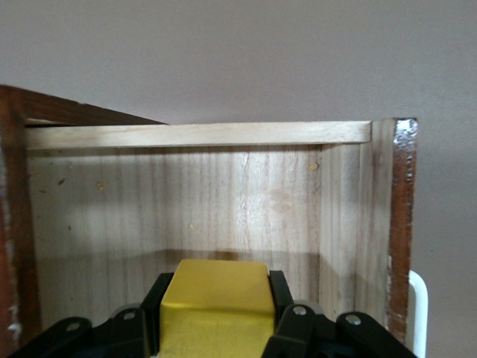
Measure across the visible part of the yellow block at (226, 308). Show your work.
True size ~ 4.8 cm
Opposite edges: (159, 308), (276, 308)
Size in pixels = 276 - 159 = 117 px
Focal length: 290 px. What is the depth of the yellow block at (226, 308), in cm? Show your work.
Distance = focal length * true size / size in pixels = 290 * 4.8 / 117 = 11.9 cm
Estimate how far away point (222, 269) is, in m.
0.148
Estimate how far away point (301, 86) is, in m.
0.284
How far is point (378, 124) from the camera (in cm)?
12.3
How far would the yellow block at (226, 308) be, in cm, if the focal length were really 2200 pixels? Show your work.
Distance = focal length * true size / size in pixels = 2200 * 4.8 / 117 = 90.3 cm
